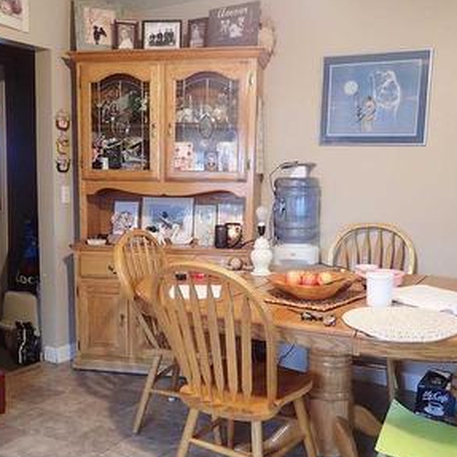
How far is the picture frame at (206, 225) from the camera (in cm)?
363.9
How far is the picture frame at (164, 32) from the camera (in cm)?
347.5
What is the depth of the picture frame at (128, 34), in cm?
349.0
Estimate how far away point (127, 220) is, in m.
3.74
